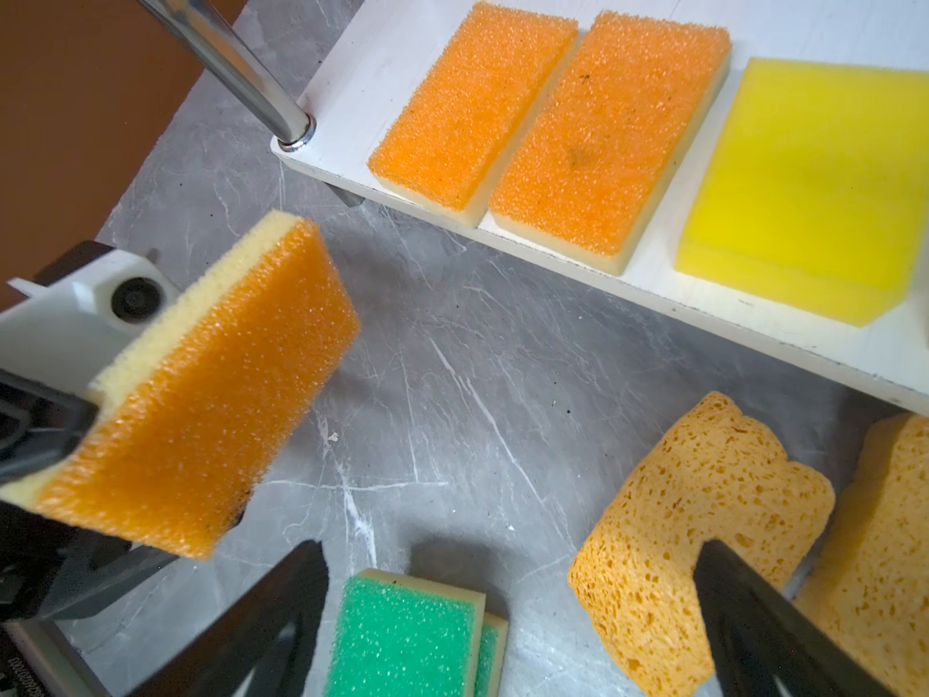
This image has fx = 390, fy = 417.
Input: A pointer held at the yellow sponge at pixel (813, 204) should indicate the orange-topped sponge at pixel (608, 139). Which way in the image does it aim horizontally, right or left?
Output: Left
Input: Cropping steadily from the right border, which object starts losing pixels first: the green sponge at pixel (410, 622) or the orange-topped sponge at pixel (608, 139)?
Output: The orange-topped sponge
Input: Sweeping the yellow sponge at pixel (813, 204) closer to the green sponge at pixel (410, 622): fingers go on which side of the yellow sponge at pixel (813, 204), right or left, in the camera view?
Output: Right
